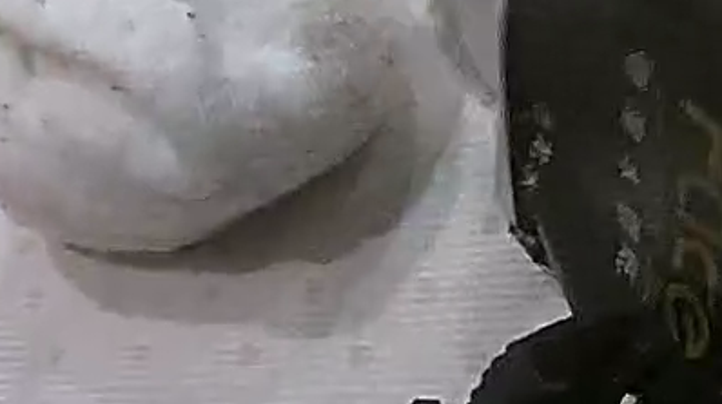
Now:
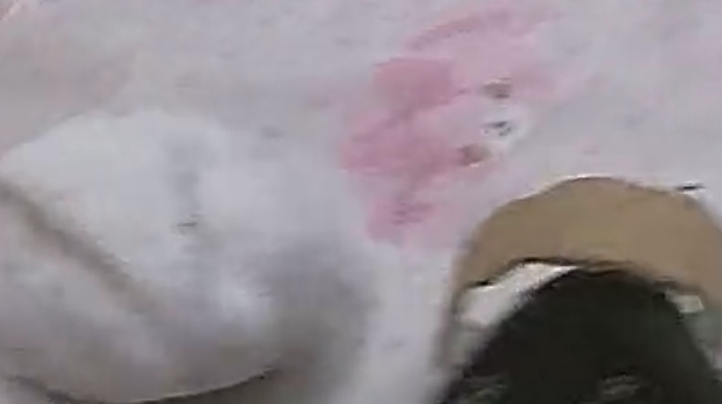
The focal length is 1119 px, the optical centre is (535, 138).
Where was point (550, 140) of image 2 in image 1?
out of view
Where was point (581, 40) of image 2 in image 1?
out of view
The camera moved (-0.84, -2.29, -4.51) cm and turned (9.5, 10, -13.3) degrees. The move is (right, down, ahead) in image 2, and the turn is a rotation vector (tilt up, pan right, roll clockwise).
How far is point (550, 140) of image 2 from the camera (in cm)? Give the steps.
In image 1: out of view, so can't triangulate
Depth: about 25.1 cm
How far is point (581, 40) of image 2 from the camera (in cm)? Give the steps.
In image 1: out of view, so can't triangulate
Depth: about 27.8 cm
